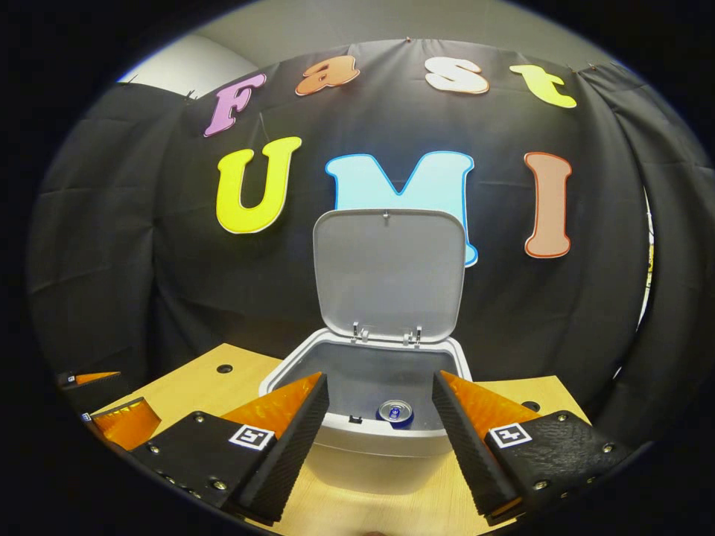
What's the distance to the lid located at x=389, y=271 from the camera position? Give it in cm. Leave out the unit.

29.4

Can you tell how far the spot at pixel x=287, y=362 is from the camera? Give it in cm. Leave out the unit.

24.9

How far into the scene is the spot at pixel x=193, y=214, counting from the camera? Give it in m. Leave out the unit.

0.650

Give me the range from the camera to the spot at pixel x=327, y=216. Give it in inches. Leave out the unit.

11.2

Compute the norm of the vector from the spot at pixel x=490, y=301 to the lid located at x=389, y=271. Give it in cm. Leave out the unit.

34.0

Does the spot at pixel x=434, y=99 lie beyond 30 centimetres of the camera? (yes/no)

Yes

